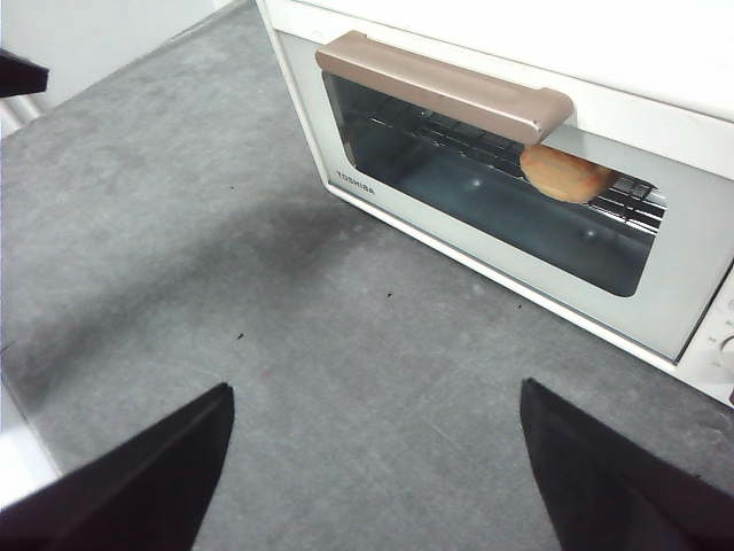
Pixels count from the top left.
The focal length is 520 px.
1. Let me know the depth of the spot at x=478, y=497. Use millimetres. Just the number.
309
2. How far is the spot at x=286, y=38 from me, looking through this camera (millimetres)? Just the number.
334
3. Between the spot at x=256, y=211 and the spot at x=618, y=86, which is further from where the shot was taken?
spot at x=256, y=211
4. Which is at a greater distance from the camera, the spot at x=319, y=240 or the spot at x=115, y=169?
spot at x=115, y=169
5. Tell me how far it is between the spot at x=319, y=240 and the spot at x=478, y=497. Use millimetres. Just the number.
248
6. What's the as-the-crow-flies distance from the spot at x=546, y=280 to the spot at x=256, y=211 (millimetres)? Just the number.
284
7. What distance separates the spot at x=286, y=38 from the spot at x=618, y=86 (millimetres)? Just the number.
216
